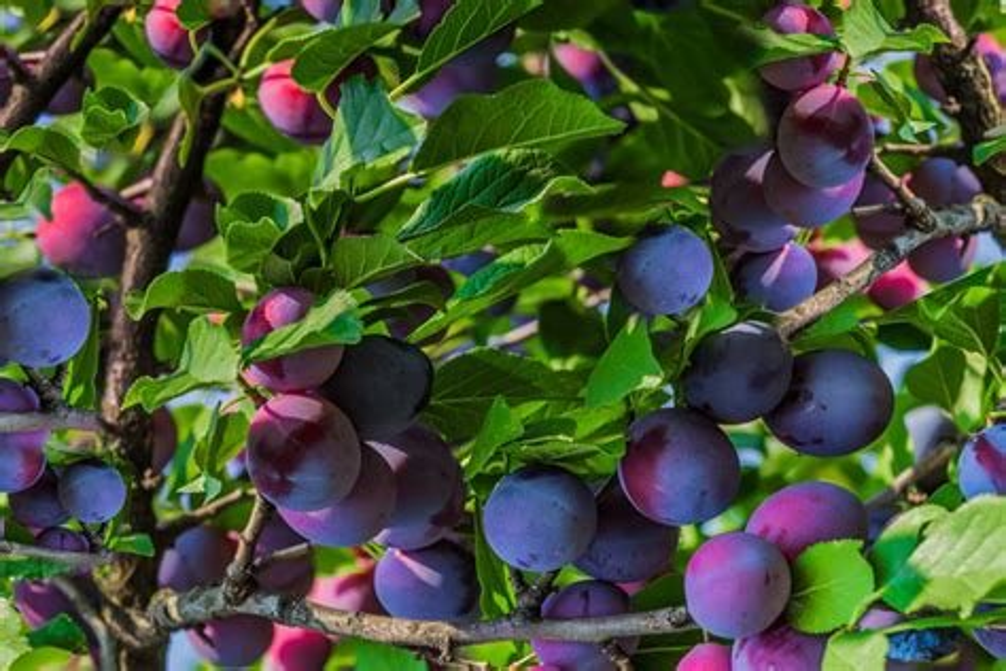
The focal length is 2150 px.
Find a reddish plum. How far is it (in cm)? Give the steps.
Position in the image: (833, 404)
Opposite edges: (773, 432), (890, 381)
Size in the image = sqrt((890 - 773)^2 + (432 - 381)^2) = 128 px
Real size ≈ 4.4 cm
Depth = focal length * real size / size in the image = 2150 * 4.4 / 128 = 73.9 cm
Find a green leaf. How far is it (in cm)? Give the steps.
Position in the image: (512, 124)
Opposite edges: (423, 143), (620, 122)
Size in the image = sqrt((620 - 423)^2 + (143 - 122)^2) = 198 px
Real size ≈ 6.5 cm
Depth = focal length * real size / size in the image = 2150 * 6.5 / 198 = 70.6 cm
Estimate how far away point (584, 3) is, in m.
0.846
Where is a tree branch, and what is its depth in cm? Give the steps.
Position in the image: (406, 629)
Opposite edges: (151, 612), (690, 629)
Size in the image = sqrt((690 - 151)^2 + (629 - 612)^2) = 539 px
Real size ≈ 18.6 cm
Depth = focal length * real size / size in the image = 2150 * 18.6 / 539 = 74.2 cm
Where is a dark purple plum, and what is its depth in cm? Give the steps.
Position in the image: (680, 468)
Opposite edges: (629, 434), (731, 502)
Size in the image = sqrt((731 - 629)^2 + (502 - 434)^2) = 123 px
Real size ≈ 4.0 cm
Depth = focal length * real size / size in the image = 2150 * 4.0 / 123 = 69.9 cm
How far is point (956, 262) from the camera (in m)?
0.926
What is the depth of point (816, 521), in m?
0.670
